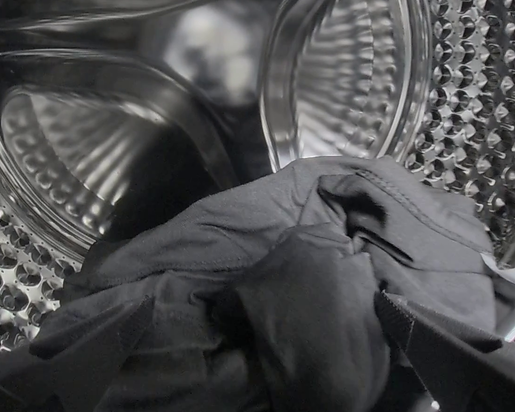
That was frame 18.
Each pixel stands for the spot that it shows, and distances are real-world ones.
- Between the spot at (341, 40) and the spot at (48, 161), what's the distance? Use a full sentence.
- The estimated distance from the spot at (48, 161) to the spot at (341, 40) is 0.327 metres.
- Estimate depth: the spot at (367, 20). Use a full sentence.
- As far as I can tell, the spot at (367, 20) is 0.216 metres from the camera.
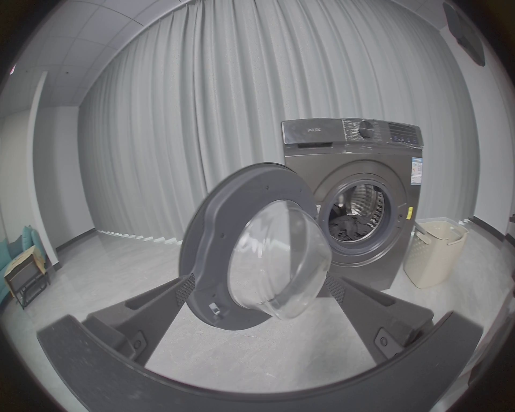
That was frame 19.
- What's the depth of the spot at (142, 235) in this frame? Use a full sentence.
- The camera sees the spot at (142, 235) at a depth of 1.533 metres.
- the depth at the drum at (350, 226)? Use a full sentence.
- The drum at (350, 226) appears at a camera distance of 0.606 metres.
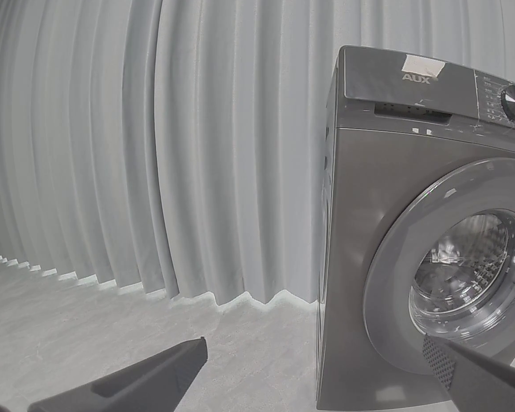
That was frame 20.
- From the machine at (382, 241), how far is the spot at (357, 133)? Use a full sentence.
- The 3D distance between the machine at (382, 241) and the spot at (357, 133) comes to 0.164 metres.
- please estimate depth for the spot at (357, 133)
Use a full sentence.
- The photo places the spot at (357, 133) at a depth of 0.300 metres.
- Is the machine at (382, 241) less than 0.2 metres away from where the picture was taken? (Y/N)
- N
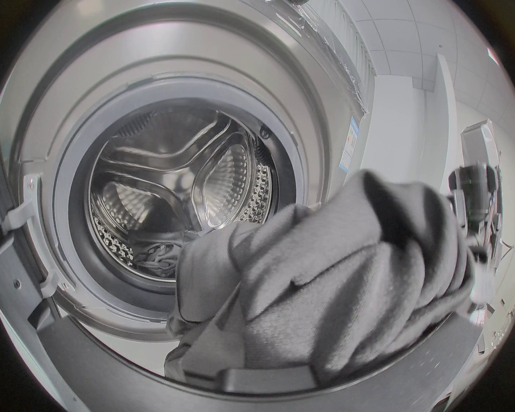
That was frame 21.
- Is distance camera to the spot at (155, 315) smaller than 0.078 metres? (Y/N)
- N
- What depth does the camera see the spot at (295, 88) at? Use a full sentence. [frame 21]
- The estimated depth of the spot at (295, 88) from the camera is 0.134 metres.
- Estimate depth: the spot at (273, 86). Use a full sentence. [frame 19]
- The spot at (273, 86) lies at roughly 0.796 metres from the camera.
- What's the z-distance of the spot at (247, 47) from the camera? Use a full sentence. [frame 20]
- In camera coordinates, the spot at (247, 47) has a depth of 0.765 metres.
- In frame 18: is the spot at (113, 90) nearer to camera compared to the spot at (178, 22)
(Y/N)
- N
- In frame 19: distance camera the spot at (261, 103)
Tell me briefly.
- The camera depth at the spot at (261, 103) is 0.872 metres.
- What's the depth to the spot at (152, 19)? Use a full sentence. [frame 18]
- From the lens, the spot at (152, 19) is about 0.144 metres away.
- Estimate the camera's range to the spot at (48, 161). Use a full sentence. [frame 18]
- From the lens, the spot at (48, 161) is about 0.192 metres away.
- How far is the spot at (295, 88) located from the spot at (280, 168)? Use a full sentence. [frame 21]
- Going straight from the spot at (295, 88) to the spot at (280, 168) covers 0.111 metres.
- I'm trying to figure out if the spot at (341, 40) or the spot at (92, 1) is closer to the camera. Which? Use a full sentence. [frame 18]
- Looking at the spot at (341, 40) and the spot at (92, 1), the camera sits closer to the spot at (92, 1).
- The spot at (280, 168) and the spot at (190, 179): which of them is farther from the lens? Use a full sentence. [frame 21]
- Ranking the spot at (280, 168) and the spot at (190, 179) by depth, the farther comes out as the spot at (190, 179).
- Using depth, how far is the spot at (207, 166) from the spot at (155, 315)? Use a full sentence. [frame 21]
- The spot at (155, 315) lies at a distance from the spot at (207, 166) of about 0.376 metres.
